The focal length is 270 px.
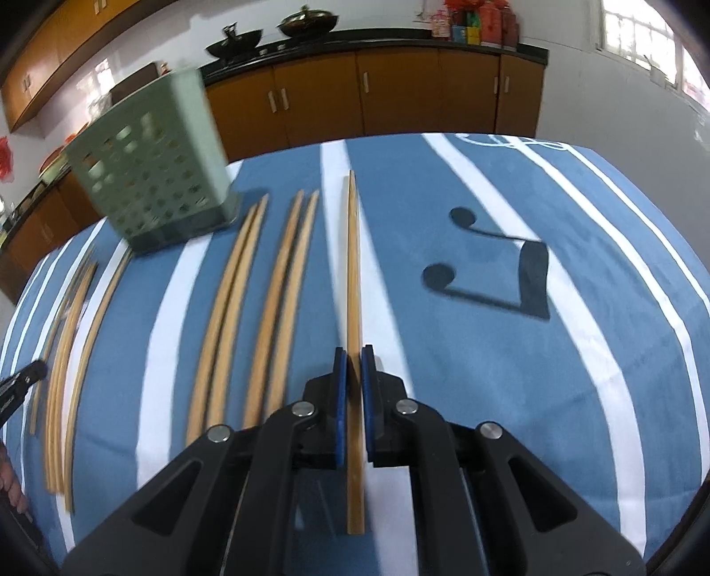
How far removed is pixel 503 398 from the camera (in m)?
0.108

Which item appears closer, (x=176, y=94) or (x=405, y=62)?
(x=176, y=94)

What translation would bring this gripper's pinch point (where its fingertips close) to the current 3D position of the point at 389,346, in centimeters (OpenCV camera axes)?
(1.7, -0.8, 0.4)

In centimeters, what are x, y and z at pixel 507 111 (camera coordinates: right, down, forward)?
(89.6, -103.2, 114.8)

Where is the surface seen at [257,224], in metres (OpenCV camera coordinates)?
(-0.075, -0.050, 0.199)

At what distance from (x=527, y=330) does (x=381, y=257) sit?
0.327 feet

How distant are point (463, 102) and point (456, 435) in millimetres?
1569

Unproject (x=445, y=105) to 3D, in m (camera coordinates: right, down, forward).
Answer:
(0.476, -0.951, 1.122)

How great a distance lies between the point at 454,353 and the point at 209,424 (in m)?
0.128

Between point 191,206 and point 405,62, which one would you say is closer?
point 191,206

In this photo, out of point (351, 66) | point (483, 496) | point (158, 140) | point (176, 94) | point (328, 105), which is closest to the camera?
point (483, 496)

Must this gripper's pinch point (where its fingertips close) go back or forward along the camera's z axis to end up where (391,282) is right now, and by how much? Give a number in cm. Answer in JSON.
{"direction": "forward", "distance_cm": 2.9}

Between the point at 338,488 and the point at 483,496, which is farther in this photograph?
the point at 338,488

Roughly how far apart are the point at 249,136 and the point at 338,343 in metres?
1.308

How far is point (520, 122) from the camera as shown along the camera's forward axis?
1208mm

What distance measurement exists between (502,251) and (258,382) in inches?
6.67

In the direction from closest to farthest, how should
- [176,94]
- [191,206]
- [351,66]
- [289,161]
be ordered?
[176,94], [191,206], [289,161], [351,66]

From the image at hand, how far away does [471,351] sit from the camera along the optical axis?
0.126 metres

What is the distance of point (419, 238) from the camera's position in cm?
18.1

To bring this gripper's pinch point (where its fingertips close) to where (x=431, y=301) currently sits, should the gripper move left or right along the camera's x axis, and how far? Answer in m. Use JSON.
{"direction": "right", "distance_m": 0.042}

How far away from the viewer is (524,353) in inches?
4.72

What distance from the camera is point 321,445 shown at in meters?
0.062

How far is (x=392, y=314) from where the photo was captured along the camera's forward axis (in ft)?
0.473

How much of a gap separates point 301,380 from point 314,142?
1324 millimetres

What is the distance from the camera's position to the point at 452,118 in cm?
118.4

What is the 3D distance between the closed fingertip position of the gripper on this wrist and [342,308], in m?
0.034

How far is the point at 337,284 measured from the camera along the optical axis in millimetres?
161
